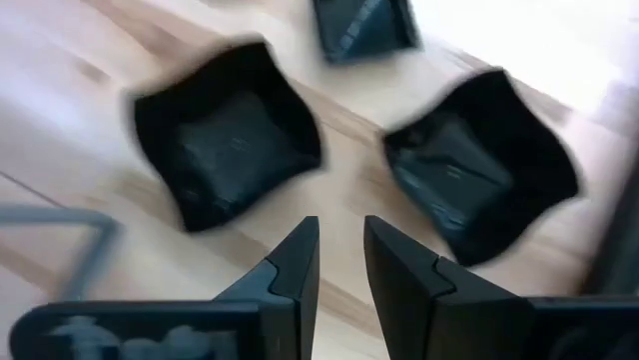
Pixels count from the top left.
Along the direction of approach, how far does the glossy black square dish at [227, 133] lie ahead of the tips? 4.1 in.
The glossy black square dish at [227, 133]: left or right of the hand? Left.
